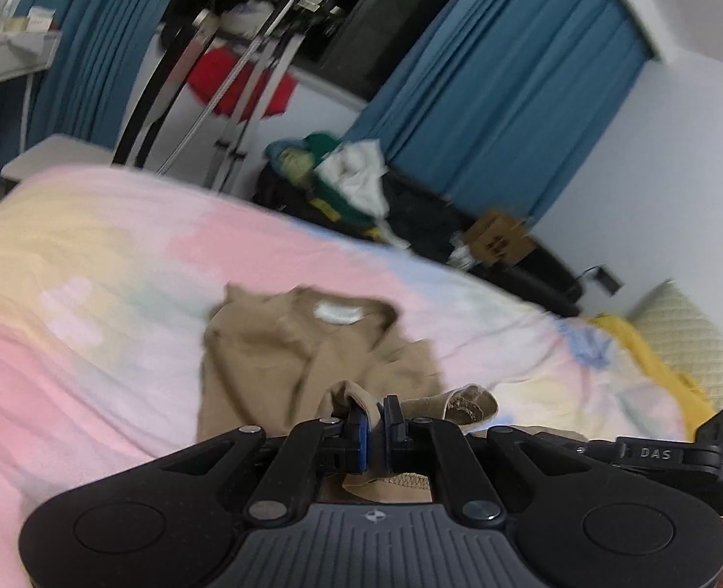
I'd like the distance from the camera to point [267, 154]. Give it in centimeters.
around 137.1 centimeters
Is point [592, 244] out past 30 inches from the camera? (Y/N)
Y
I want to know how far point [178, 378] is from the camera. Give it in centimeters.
around 26.9 centimeters
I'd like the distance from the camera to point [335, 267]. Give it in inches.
around 21.5 inches
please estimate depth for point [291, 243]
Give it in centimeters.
around 52.6 centimeters
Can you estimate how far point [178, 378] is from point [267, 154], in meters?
around 1.294 meters
